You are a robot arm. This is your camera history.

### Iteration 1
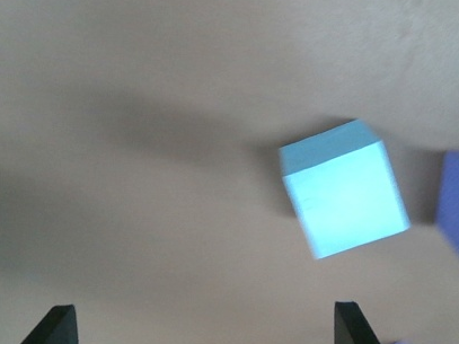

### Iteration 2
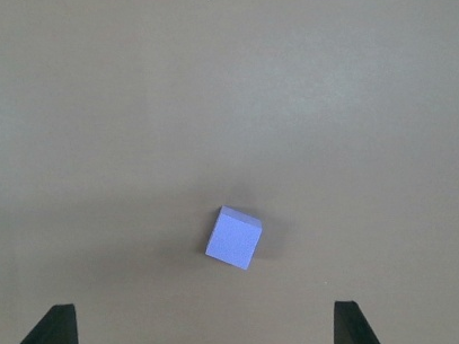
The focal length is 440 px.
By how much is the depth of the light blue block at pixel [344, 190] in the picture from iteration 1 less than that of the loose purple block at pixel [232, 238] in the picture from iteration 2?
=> 0.319 metres
